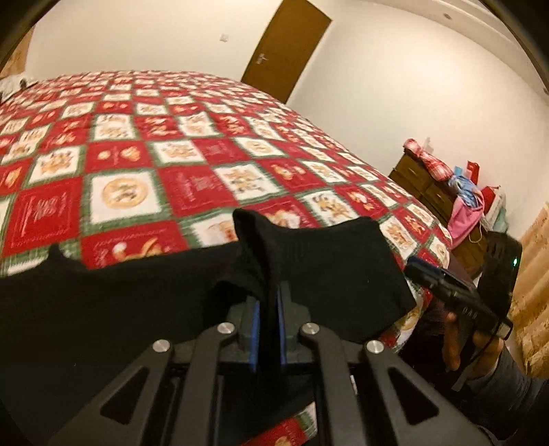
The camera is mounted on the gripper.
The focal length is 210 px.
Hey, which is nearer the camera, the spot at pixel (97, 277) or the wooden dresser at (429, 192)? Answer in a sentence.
Comparing the spot at pixel (97, 277) with the wooden dresser at (429, 192), the nearer to the camera is the spot at pixel (97, 277).
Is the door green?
No, it's brown
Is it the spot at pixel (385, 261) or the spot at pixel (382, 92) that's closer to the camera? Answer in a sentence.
Between the spot at pixel (385, 261) and the spot at pixel (382, 92), the lens is nearest to the spot at pixel (385, 261).
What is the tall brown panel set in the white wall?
A door
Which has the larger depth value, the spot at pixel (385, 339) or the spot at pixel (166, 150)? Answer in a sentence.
Of the spot at pixel (385, 339) and the spot at pixel (166, 150), the more remote from the camera is the spot at pixel (166, 150).
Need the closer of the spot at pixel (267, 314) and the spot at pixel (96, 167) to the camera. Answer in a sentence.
Of the spot at pixel (267, 314) and the spot at pixel (96, 167), the one in front from the camera's view is the spot at pixel (267, 314).
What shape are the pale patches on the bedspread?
Square
